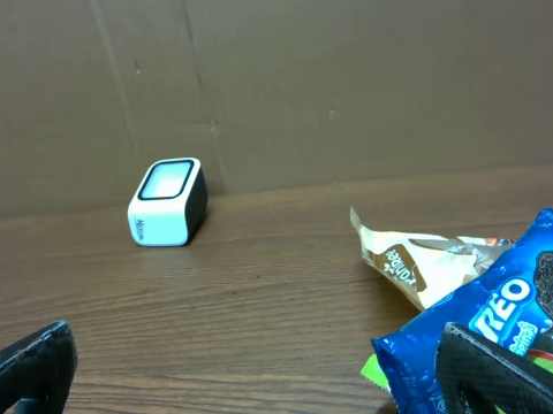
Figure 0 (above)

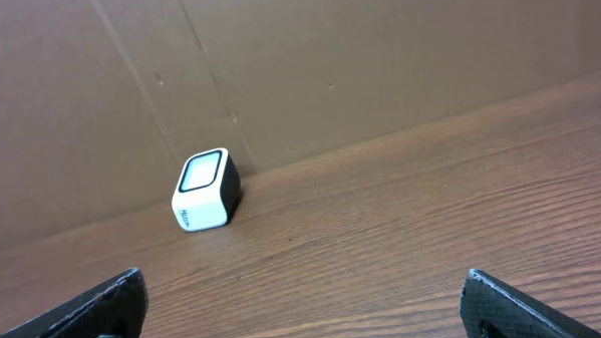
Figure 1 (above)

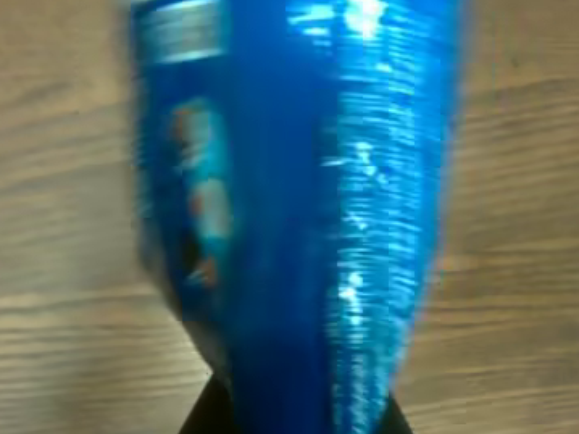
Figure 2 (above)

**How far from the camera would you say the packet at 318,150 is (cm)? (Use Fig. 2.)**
roughly 6.7 cm

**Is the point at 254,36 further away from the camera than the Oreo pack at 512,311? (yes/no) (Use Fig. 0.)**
yes

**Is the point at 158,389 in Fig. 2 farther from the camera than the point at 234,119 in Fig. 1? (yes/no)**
no

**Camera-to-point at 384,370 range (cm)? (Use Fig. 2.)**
roughly 6.5 cm

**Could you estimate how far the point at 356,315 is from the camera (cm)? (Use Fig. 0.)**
roughly 35.4 cm

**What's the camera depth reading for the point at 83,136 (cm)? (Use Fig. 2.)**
roughly 28.7 cm

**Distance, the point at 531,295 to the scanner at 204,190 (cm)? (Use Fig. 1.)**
roughly 42.5 cm

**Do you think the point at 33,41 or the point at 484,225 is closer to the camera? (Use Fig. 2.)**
the point at 33,41

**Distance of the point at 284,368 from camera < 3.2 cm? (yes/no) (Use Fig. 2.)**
no

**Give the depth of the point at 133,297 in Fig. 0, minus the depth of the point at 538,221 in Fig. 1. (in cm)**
10.8 cm

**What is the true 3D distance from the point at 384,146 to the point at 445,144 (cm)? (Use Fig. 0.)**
roughly 9.2 cm

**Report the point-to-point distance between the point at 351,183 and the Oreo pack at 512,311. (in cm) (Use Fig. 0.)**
roughly 40.6 cm

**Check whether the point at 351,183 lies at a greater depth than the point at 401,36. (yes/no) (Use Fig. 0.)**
yes

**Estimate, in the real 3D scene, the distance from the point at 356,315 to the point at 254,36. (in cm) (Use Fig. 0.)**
roughly 41.8 cm

